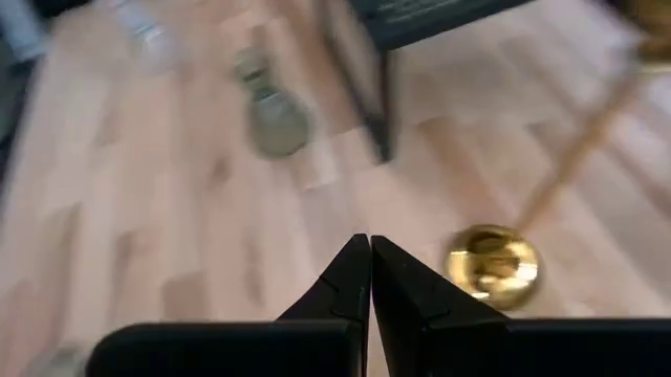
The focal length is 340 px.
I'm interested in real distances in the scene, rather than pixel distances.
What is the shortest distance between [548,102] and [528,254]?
16.3cm

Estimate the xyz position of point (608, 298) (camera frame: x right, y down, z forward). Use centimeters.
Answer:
(18.8, 7.6, 23.6)

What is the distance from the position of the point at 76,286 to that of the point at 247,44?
13.12 inches

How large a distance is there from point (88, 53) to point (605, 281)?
67.4 centimetres

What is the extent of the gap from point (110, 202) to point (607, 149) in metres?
0.477

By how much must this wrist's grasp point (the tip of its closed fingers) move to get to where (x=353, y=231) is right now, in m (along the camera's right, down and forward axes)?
(0.001, 0.017, 0.183)

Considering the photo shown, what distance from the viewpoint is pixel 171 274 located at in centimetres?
29.9

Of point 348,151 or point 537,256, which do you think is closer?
point 537,256

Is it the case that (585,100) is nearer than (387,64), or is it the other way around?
(387,64)

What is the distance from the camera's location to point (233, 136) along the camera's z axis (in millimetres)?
368

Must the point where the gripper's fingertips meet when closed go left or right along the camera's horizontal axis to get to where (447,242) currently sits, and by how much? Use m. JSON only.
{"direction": "right", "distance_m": 0.075}

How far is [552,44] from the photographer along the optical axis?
0.359m

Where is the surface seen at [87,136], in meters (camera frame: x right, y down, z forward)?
(-0.308, -0.066, 0.409)

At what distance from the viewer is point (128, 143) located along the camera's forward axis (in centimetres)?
39.0

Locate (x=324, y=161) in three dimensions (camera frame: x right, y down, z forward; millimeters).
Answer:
(-16, -28, 332)

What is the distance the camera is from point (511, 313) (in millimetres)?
239

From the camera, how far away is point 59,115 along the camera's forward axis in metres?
0.437

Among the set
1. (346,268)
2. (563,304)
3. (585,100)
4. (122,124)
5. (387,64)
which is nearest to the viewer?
(346,268)

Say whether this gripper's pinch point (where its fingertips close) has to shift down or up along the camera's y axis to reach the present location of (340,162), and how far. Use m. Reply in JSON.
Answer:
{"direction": "up", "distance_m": 0.046}

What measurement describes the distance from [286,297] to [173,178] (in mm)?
183

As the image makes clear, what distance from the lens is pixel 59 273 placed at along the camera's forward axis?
12.54 inches

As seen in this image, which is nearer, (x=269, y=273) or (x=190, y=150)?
(x=269, y=273)

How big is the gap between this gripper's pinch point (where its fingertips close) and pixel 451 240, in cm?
18.5

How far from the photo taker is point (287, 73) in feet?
1.319

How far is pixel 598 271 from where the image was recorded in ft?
0.806

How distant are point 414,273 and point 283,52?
1.330 ft

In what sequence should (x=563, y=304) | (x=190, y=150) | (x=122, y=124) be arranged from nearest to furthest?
(x=563, y=304) < (x=190, y=150) < (x=122, y=124)
